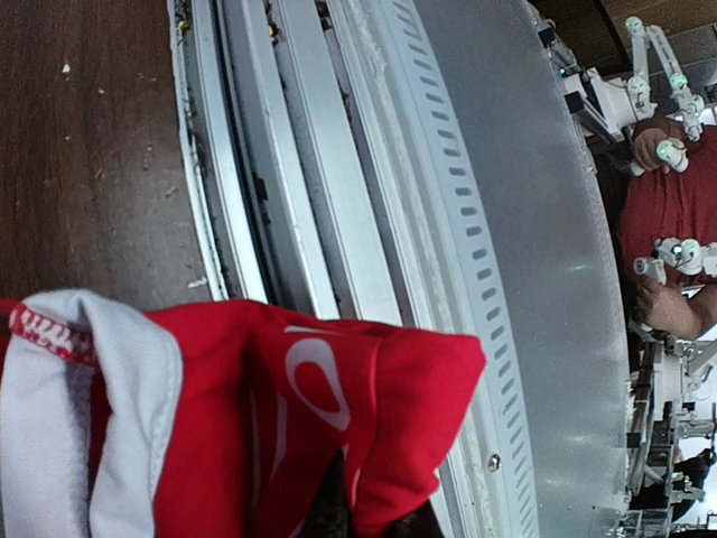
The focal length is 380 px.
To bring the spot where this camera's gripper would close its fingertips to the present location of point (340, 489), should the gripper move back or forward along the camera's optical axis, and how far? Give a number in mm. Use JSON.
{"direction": "back", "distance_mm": 22}

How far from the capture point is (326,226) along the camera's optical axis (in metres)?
0.134

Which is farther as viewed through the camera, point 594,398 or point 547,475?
point 594,398

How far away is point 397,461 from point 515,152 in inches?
10.28

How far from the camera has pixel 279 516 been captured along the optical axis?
0.081 metres

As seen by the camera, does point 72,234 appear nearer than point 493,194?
Yes

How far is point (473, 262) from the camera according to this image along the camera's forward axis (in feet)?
0.624

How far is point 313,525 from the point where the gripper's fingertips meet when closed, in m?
0.035

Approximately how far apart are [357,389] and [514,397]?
16.7cm

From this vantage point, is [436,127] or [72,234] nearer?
[72,234]

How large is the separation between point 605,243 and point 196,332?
0.550m

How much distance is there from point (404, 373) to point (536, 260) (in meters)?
0.221

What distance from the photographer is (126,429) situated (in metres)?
0.046

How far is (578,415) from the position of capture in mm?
294

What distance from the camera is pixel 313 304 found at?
12.4 centimetres

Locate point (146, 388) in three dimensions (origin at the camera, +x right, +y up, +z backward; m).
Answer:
(-0.035, -0.017, -0.051)

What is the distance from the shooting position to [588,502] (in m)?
0.315

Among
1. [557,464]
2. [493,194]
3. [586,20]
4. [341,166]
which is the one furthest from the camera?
[586,20]

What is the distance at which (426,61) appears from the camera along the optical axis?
0.637 feet

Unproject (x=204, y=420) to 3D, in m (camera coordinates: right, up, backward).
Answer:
(-0.041, -0.035, -0.084)

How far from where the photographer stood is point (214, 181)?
110 mm

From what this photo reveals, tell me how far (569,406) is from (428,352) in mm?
277

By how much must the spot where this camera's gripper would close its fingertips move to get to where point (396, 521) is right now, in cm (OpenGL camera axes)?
(0.4, 0.4, 2.8)

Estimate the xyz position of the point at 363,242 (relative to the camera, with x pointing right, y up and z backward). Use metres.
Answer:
(-0.002, 0.014, -0.142)

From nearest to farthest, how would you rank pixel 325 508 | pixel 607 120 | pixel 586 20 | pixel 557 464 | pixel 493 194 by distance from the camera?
pixel 325 508 → pixel 493 194 → pixel 557 464 → pixel 607 120 → pixel 586 20

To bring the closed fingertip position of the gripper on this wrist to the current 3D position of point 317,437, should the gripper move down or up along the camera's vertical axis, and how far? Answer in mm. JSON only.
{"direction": "up", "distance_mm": 17}

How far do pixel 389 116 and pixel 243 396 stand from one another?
0.134 m
